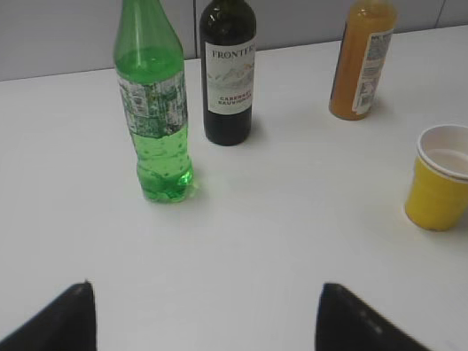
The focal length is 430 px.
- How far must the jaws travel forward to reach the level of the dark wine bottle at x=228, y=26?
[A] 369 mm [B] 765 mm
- A
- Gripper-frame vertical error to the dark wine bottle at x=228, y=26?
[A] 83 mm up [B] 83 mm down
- A
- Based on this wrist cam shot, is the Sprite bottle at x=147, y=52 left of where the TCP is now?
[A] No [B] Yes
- B
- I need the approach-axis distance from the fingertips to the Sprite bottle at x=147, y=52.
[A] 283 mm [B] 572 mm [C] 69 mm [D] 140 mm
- A
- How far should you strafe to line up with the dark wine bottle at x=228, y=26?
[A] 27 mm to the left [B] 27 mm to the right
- B
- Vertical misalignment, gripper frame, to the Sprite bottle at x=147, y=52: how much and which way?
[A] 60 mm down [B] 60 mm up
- B
